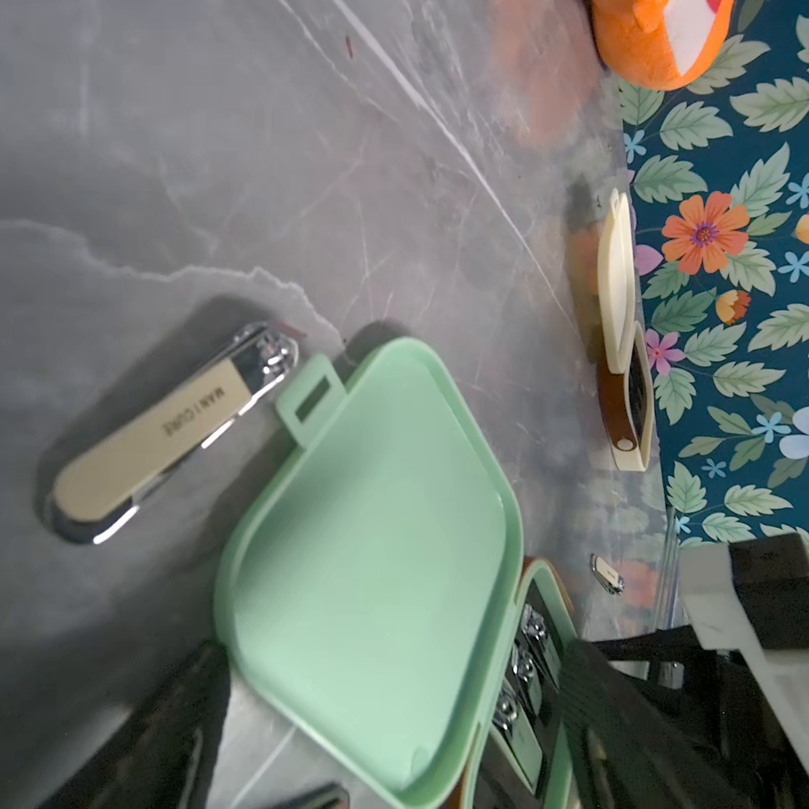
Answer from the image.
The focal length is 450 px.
**Question:** How much up-down offset separates the cream clipper at (176, 427) from the TCP's approach line in the tool frame?
(A) 4.4 cm up
(B) 4.4 cm down
**Answer:** A

**Question:** Camera view: the cream clipper at (176, 427) left or right of the gripper?
(A) right
(B) left
**Answer:** B

**Question:** Tell me the along-axis distance from the gripper's tips to the cream clipper at (176, 427).
**Answer:** 1.6 cm

